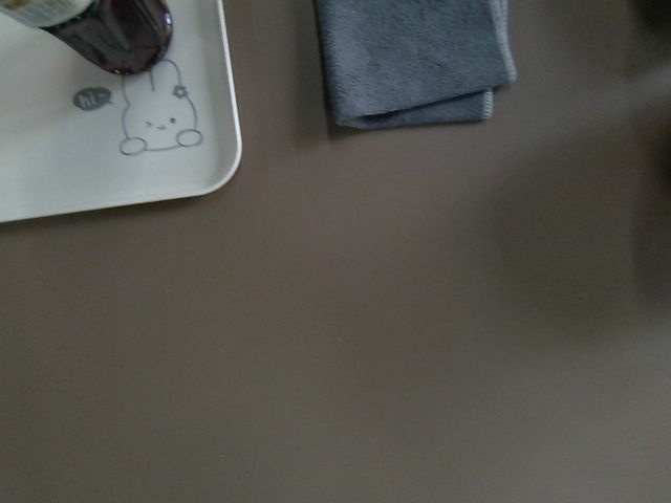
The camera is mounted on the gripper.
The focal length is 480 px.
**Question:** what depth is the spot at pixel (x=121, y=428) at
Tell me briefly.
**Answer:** Roughly 0.375 m.

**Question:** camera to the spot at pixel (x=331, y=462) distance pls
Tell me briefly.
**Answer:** It's 0.371 m away.

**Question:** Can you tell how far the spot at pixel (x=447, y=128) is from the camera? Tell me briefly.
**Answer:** 0.341 m, roughly.

